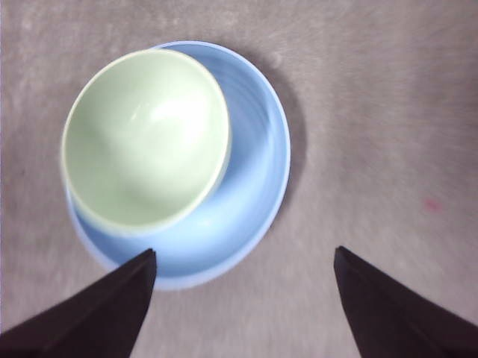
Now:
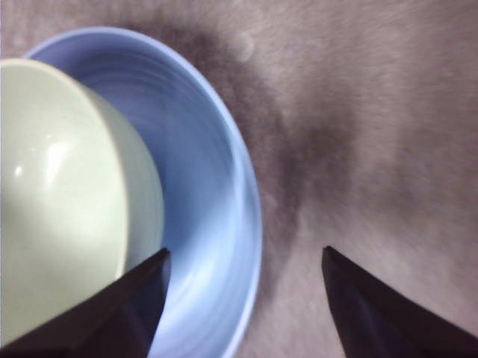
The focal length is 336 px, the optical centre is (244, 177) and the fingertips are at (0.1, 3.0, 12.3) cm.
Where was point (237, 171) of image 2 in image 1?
[271, 127]
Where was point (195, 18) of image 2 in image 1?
[244, 42]
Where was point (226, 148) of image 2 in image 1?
[264, 113]
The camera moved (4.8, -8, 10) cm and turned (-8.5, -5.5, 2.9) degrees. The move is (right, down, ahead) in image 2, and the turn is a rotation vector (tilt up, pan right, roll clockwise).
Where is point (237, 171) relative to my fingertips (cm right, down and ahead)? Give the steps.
Match in image 1: (271, 127)
Lens distortion: small
Corrected for the turn = (271, 127) rotated by (8.5, 5.5, -2.9) degrees = (301, 71)
Shift in y = 71 − 171 = -100 px
Pixels from centre = 71 − 177 = -106 px
Depth = (focal length × move down − pixels from centre × move ahead) ÷ shift = (336 × (-8) − (-106) × 10) ÷ (-100) = (-2688 − (-1060)) ÷ (-100) = -1628 ÷ (-100) = 16.3 cm
Right of the camera = (x − centre x) × depth ÷ focal length = (237 − 244) × 16.3 ÷ 336 = -0.3 cm
Down from the camera = (y − centre y) × depth ÷ focal length = (171 − 177) × 16.3 ÷ 336 = -0.3 cm
Offset = (right, down, depth) − fingertips = (-0.3, -0.3, 16.3) − (0.1, 3.0, 12.3) = (-0.4, -3.3, 4.0) cm
Between the fingers? no
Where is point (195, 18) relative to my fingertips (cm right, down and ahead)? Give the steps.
Match in image 1: (244, 42)
Lens distortion: small
Corrected for the turn = (244, 42) rotated by (8.5, 5.5, -2.9) degrees = (269, -21)
Shift in x = 269 − 195 = 74 px
Pixels from centre = 269 − 244 = 25 px
Depth = (focal length × move right − pixels from centre × move ahead) ÷ shift = (336 × 4.8 − 25 × 10) ÷ 74 = (1612.8 − 250) ÷ 74 = 1362.8 ÷ 74 = 18.4 cm
Right of the camera = (x − centre x) × depth ÷ focal length = (195 − 244) × 18.4 ÷ 336 = -2.7 cm
Down from the camera = (y − centre y) × depth ÷ focal length = (18 − 177) × 18.4 ÷ 336 = -8.7 cm
Offset = (right, down, depth) − fingertips = (-2.7, -8.7, 18.4) − (0.1, 3.0, 12.3) = (-2.8, -11.7, 6.1) cm
Between the fingers? no
